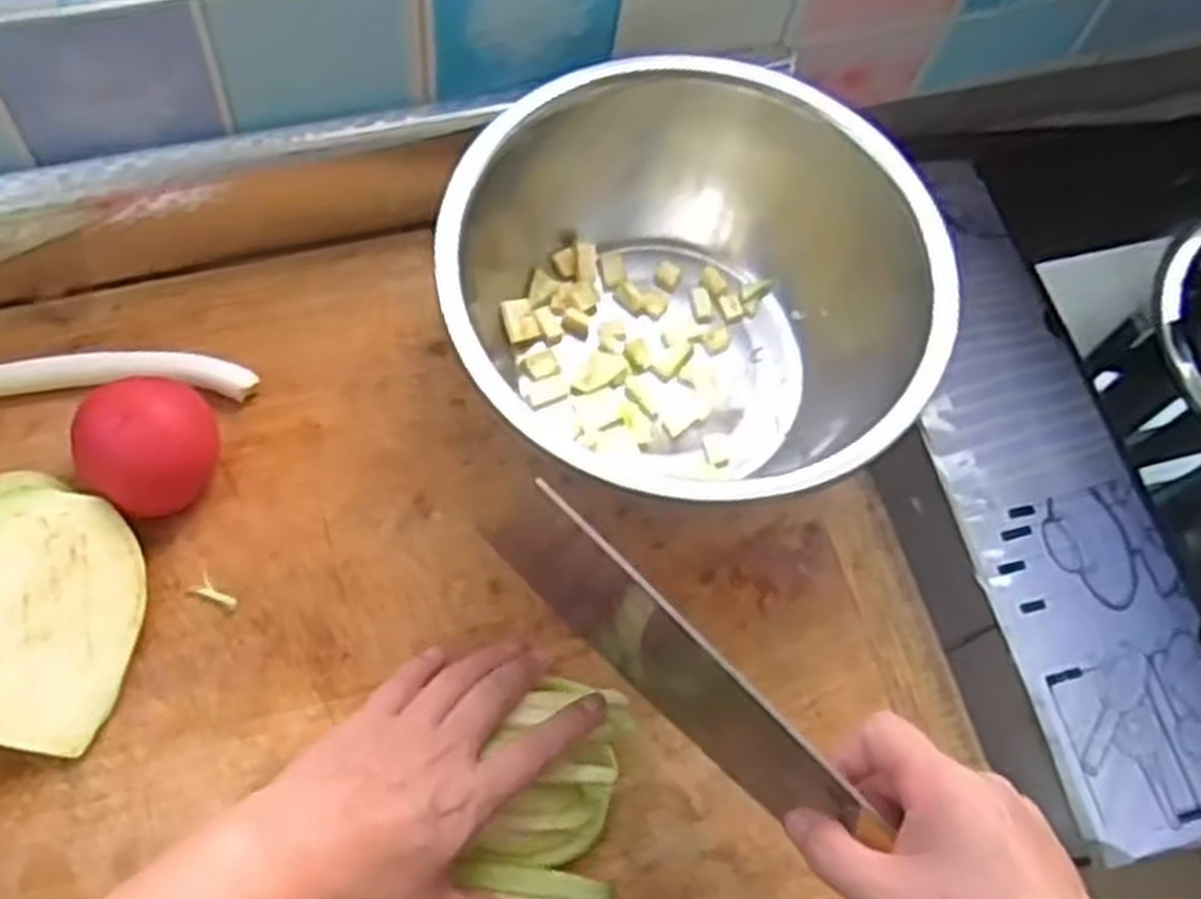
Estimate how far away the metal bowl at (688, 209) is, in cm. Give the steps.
Edges: (434, 281), (958, 281)
Real size ≈ 27.2 cm
Size in the image = 958 − 434 = 524 px
Focal length ≈ 1050 px
Depth = focal length × real size ÷ size in the image = 1050 × 27.2 ÷ 524 = 54.5 cm
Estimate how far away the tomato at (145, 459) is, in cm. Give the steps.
Edges: (70, 450), (221, 450)
Real size ≈ 7.5 cm
Size in the image = 221 − 70 = 151 px
Depth = focal length × real size ÷ size in the image = 1050 × 7.5 ÷ 151 = 52.2 cm
